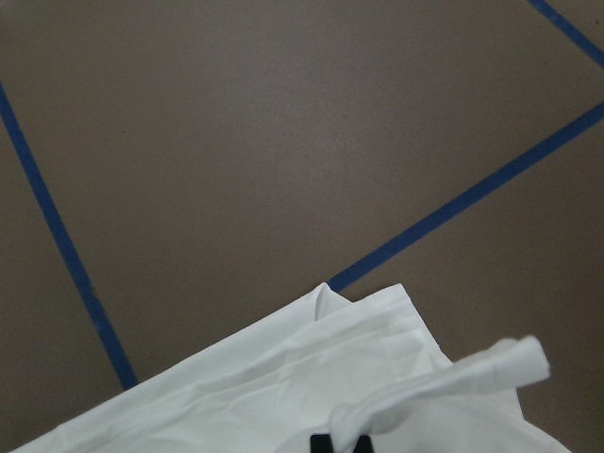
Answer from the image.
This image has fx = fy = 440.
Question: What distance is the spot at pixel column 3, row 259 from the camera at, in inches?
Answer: 12.0

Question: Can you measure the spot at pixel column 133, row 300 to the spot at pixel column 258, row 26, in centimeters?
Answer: 23.3

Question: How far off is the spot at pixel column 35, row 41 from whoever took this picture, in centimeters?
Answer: 37.1

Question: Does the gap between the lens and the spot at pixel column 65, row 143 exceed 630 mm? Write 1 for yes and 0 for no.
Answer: 0

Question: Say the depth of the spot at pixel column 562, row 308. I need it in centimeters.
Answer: 26.1

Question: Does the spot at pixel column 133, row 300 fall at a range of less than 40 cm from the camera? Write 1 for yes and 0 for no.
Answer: 1

